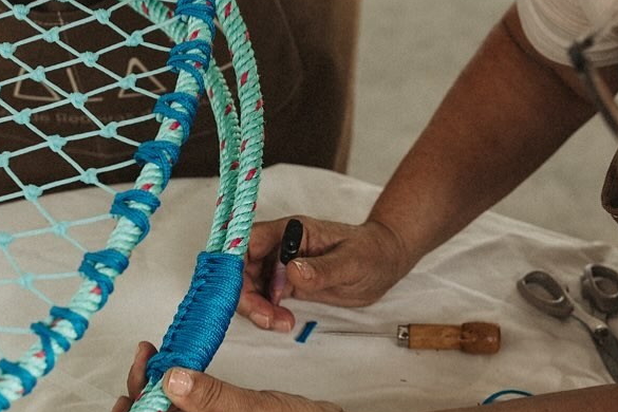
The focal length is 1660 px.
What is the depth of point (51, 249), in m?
1.20
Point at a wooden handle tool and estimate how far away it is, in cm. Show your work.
Pixel: (451, 337)
Edge pixels: (396, 334), (500, 339)
Apparent size = sqrt((500 - 396)**2 + (339 - 334)**2) = 104 px
Physical size ~ 7.2 cm
Depth = focal length * physical size / apparent size = 1660 * 7.2 / 104 = 114.9 cm
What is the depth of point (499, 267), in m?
1.22
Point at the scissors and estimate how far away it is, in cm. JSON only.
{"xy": [599, 300], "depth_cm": 118.1}
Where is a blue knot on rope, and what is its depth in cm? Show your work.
Pixel: (201, 315)
Edge pixels: (156, 381), (235, 254)
Apparent size = sqrt((235 - 156)**2 + (381 - 254)**2) = 150 px
Physical size ~ 8.9 cm
Depth = focal length * physical size / apparent size = 1660 * 8.9 / 150 = 98.5 cm
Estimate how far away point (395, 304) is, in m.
1.19
